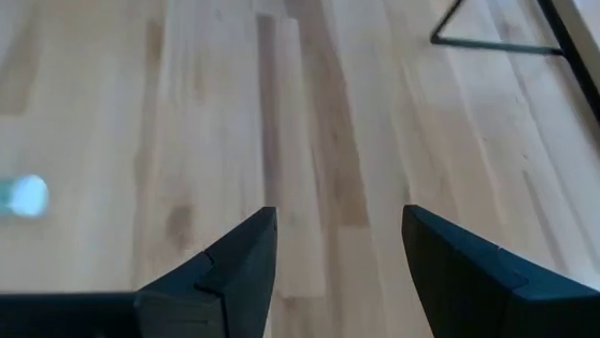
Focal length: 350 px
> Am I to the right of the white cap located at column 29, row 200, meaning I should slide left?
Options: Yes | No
Yes
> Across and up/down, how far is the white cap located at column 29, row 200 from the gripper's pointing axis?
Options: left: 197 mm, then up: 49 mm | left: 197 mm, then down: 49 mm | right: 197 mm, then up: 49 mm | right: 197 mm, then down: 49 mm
left: 197 mm, then down: 49 mm
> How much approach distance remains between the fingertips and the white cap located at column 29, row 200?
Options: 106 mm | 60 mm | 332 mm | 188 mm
106 mm
